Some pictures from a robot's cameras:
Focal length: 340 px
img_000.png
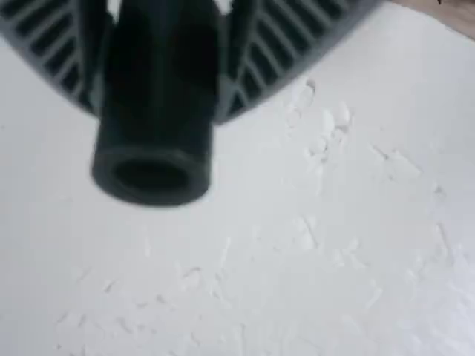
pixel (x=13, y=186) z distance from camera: 23 centimeters
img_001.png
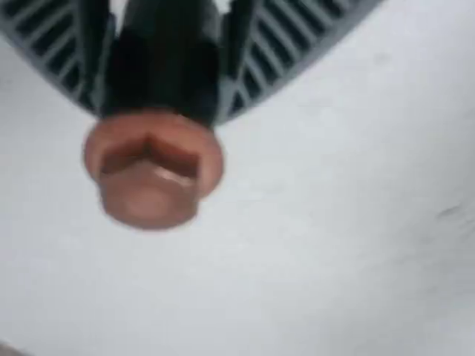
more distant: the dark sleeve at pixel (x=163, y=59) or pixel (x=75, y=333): pixel (x=75, y=333)
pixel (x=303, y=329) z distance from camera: 21 centimeters
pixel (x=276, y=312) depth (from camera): 22 centimeters
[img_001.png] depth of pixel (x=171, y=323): 22 centimeters
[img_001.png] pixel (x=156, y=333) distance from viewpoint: 22 centimeters
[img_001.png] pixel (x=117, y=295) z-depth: 24 centimeters
